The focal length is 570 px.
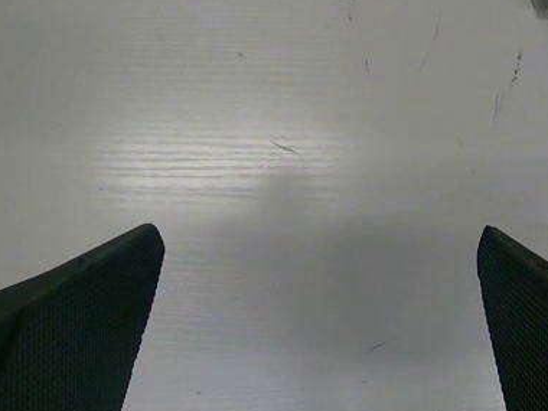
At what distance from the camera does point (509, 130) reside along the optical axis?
0.33m

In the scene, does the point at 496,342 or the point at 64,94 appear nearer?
the point at 496,342

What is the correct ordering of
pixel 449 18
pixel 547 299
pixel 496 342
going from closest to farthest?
pixel 547 299 < pixel 496 342 < pixel 449 18

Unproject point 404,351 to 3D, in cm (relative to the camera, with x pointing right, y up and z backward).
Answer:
(7.7, -8.5, -33.0)

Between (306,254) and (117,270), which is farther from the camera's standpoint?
(306,254)

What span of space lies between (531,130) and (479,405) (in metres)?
0.17

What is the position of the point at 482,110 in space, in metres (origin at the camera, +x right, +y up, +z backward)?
(0.125, 0.057, -0.325)

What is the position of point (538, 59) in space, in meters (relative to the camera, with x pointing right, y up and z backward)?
(0.161, 0.088, -0.324)

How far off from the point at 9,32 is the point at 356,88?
7.80 inches

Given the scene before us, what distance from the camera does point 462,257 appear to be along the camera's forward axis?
32.8 cm

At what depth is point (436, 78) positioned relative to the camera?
325 mm

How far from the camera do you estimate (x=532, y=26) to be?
0.32 m

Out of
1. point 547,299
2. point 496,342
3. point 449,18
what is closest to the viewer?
point 547,299

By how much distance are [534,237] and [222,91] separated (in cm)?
20.4

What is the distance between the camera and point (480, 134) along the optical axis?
32.6cm

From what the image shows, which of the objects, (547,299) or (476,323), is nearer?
(547,299)

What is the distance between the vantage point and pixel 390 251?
1.078 ft

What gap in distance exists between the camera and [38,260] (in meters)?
0.33

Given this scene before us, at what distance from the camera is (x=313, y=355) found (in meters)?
0.33

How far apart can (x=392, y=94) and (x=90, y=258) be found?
24.3cm

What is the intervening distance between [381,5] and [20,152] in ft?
0.73

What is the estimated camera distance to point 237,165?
0.33 metres

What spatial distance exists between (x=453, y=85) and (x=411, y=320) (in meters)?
0.14
